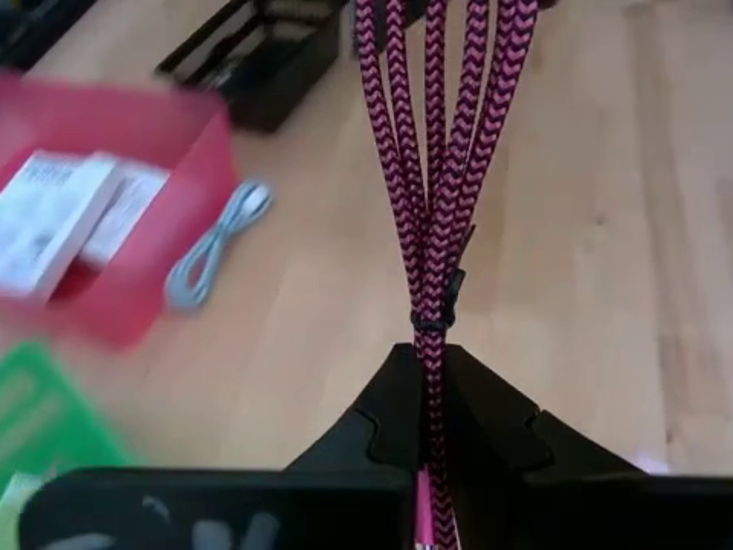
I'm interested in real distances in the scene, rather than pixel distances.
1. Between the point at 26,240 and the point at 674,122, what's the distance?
19.3 in
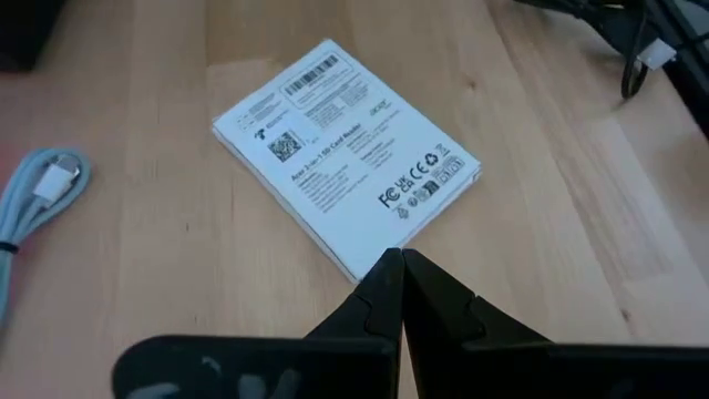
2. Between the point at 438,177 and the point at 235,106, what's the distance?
4.5 in
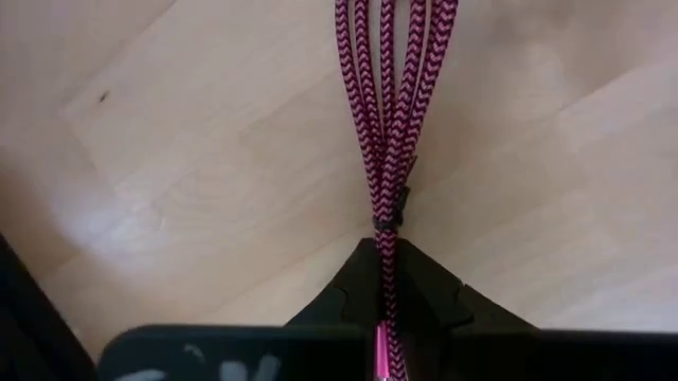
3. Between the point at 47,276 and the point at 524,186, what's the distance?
7.1 in
